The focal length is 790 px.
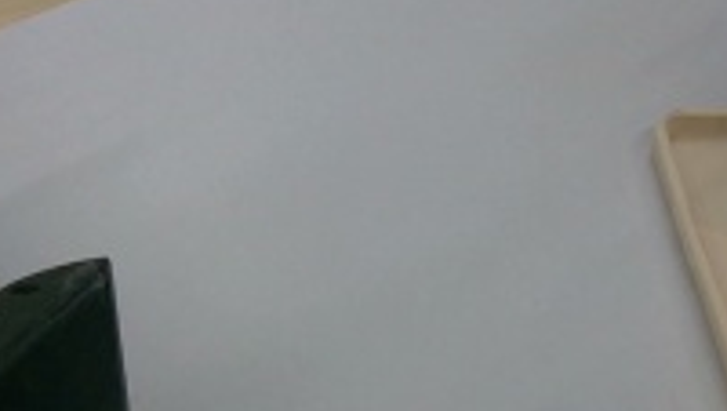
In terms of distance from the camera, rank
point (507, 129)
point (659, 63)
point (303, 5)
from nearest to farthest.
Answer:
point (507, 129) < point (659, 63) < point (303, 5)

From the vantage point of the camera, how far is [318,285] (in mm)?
261

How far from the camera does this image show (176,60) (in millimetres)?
360

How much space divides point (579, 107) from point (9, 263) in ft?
0.734

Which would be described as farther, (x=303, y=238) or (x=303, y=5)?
(x=303, y=5)

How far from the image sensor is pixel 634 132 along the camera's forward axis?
30.9 centimetres

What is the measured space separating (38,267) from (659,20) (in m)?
0.286

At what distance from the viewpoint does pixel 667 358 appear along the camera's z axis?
0.233m

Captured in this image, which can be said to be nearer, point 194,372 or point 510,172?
point 194,372

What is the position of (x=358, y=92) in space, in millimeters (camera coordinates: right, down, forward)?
(-2, -47, 336)

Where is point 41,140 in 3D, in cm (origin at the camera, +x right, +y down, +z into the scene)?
(-12.8, -2.6, 32.3)

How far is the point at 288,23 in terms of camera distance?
1.237ft

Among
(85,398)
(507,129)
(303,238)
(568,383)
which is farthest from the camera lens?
(507,129)

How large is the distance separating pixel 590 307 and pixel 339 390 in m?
0.084

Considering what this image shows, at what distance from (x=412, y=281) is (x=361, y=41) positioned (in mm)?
144

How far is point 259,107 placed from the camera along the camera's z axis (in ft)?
1.091

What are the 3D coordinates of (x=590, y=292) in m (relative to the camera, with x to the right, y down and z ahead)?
(0.074, 0.029, 0.253)

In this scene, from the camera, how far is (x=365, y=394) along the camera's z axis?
230mm

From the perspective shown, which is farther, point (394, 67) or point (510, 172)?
point (394, 67)

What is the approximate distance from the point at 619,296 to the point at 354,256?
8.9cm

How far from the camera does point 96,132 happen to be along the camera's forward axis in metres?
0.325

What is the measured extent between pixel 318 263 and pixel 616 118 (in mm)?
139

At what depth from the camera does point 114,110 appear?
1.097 ft
